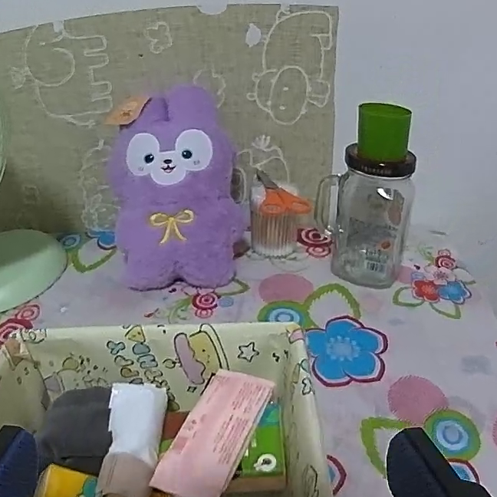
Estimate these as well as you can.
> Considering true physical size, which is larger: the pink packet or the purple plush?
The purple plush.
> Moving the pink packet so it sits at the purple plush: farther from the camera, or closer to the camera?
Farther.
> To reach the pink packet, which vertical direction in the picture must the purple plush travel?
Down.
